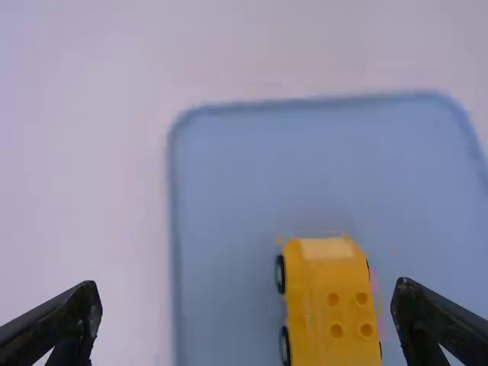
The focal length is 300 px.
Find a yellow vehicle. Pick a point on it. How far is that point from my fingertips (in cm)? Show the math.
Where the fingertips would meet: pixel (247, 296), depth ≈ 9.5 cm
Yellow vehicle: pixel (329, 329), depth ≈ 16.0 cm
Ahead = object depth - fingertip depth = 16.0 - 9.5 = 6.5 cm
Right of the fingertips ≈ 4.5 cm
Down from the fingertips ≈ 4.2 cm
Straight-line distance = √(ahead² + right² + down²) = √(6.5² + 4.5² + 4.2²) = 9.0 cm
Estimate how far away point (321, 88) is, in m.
0.28
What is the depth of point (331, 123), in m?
0.27
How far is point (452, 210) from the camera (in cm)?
24.2
